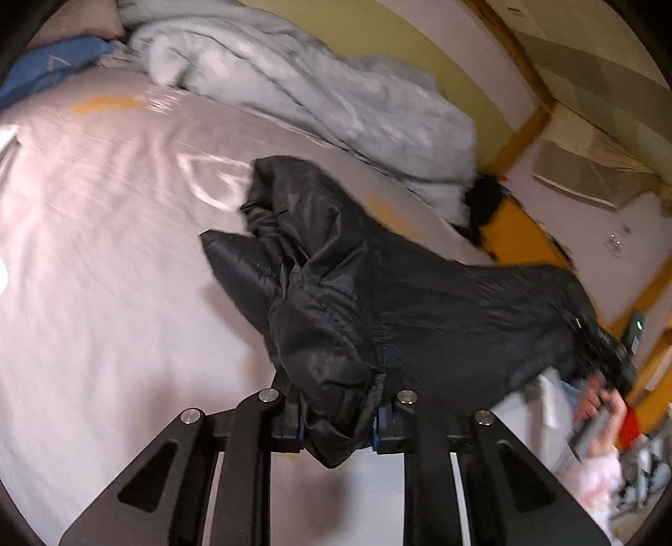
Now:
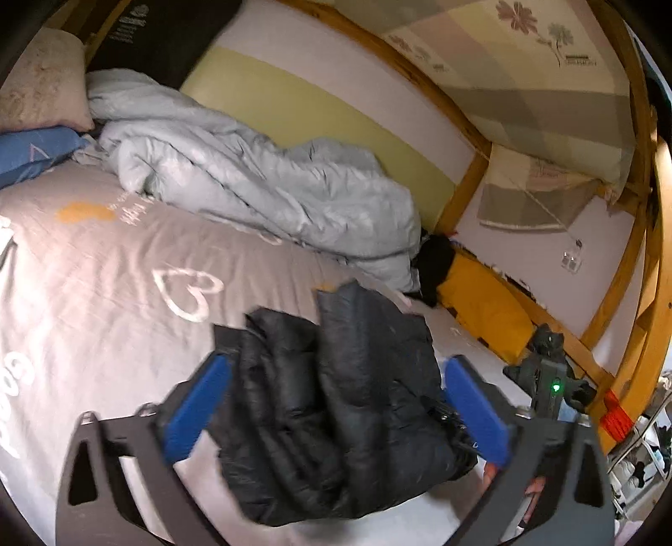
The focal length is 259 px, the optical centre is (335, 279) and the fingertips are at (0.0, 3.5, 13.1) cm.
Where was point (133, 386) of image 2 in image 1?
[129, 286]
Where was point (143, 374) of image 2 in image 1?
[145, 272]
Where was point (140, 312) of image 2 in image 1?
[156, 197]
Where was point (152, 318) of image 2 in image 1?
[170, 203]
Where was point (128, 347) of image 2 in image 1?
[133, 236]
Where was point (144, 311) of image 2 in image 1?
[161, 195]
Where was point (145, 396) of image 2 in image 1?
[143, 303]
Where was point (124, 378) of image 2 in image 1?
[120, 275]
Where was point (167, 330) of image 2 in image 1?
[188, 217]
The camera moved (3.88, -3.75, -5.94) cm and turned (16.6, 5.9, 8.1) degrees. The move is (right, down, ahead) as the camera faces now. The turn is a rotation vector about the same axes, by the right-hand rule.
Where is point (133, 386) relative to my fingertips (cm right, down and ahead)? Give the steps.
In image 1: (129, 286)
Lens distortion: too large to triangulate
Estimated depth ≈ 16.9 cm
Right of the camera ≈ -18.6 cm
Down from the camera ≈ 9.9 cm
Offset = (right, down, depth) − fingertips = (-18.6, 9.9, 16.9) − (0.0, 3.5, 13.1) = (-18.6, 6.4, 3.8) cm
Is that point where the fingertips would close? no
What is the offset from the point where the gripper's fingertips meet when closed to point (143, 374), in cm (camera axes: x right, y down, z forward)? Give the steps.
In image 1: (145, 272)
Lens distortion: too large to triangulate
Estimated depth ≈ 18.7 cm
Right of the camera ≈ -18.6 cm
Down from the camera ≈ 9.2 cm
Offset = (right, down, depth) − fingertips = (-18.6, 9.2, 18.7) − (0.0, 3.5, 13.1) = (-18.6, 5.7, 5.6) cm
Is that point where the fingertips would close? no
